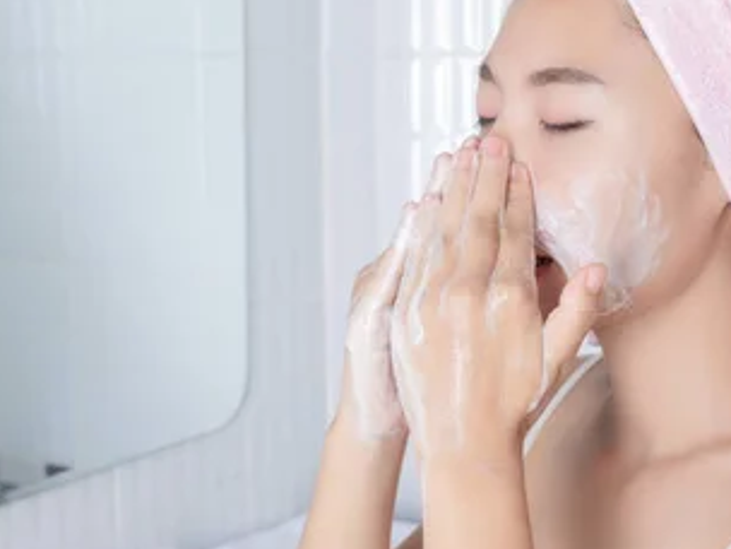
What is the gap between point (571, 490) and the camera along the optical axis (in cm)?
112

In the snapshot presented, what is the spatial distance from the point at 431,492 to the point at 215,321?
2.85 ft

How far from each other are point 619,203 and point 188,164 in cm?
79

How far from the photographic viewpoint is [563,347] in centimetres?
88

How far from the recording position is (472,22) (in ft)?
5.68

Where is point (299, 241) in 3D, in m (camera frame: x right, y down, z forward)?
(-0.08, -0.04, 1.82)

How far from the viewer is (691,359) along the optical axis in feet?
3.36

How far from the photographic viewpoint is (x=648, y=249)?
962 mm

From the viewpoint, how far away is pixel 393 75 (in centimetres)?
180

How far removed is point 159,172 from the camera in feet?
5.31

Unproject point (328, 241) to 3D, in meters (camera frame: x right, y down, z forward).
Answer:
(-0.04, -0.04, 1.85)

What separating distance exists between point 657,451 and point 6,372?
25.8 inches

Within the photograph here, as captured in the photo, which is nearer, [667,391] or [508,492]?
[508,492]

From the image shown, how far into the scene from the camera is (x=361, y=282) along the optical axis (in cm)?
102

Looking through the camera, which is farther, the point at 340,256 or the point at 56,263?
the point at 340,256

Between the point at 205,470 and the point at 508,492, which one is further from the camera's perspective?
the point at 205,470

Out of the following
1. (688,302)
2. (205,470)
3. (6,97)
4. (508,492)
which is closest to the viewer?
(508,492)

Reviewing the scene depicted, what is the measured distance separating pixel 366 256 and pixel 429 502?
38.8 inches

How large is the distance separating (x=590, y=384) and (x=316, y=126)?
733 mm

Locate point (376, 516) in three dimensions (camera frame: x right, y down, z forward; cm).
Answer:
(1, 17, 106)

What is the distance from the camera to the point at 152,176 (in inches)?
63.3

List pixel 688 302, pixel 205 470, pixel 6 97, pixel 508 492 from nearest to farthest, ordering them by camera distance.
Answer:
1. pixel 508 492
2. pixel 688 302
3. pixel 6 97
4. pixel 205 470

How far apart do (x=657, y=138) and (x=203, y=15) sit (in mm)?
821
